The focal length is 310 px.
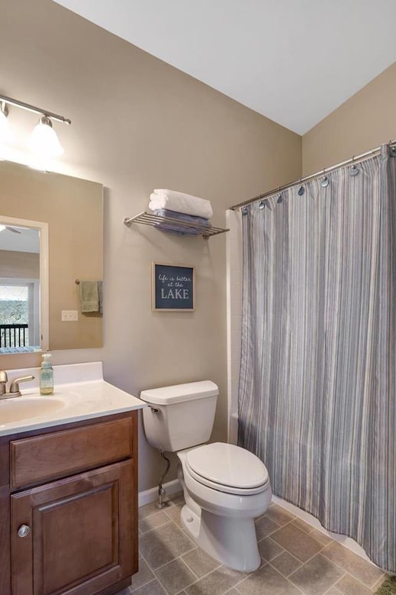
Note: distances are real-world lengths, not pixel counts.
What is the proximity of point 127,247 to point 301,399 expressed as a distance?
50.9 inches

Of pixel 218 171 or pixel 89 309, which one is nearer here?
pixel 89 309

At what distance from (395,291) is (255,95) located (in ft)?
5.53

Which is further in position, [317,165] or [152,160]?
[317,165]

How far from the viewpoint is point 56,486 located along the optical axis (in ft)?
3.41

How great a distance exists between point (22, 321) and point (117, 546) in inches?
40.6

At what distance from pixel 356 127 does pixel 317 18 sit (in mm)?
709

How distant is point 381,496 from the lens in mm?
1286

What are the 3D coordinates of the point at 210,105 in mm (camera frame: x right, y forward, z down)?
(88, 2129, -1255)

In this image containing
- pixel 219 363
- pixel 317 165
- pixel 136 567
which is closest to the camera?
pixel 136 567

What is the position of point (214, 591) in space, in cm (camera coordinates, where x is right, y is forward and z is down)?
(7, 123, 124)

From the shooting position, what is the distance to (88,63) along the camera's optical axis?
65.8 inches

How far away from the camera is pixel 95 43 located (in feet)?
5.56

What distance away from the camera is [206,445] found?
1.66 m

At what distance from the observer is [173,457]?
1893mm

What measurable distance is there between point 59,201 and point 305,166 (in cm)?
198

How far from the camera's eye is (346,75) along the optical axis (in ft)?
6.81

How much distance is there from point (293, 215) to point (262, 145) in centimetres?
88

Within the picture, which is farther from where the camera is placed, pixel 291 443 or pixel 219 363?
pixel 219 363

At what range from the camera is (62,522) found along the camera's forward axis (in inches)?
41.1

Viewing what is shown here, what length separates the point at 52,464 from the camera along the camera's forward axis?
103cm

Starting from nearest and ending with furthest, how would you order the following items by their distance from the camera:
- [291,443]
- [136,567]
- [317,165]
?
[136,567] → [291,443] → [317,165]

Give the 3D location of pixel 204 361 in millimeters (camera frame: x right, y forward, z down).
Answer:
(48, 2044, 433)
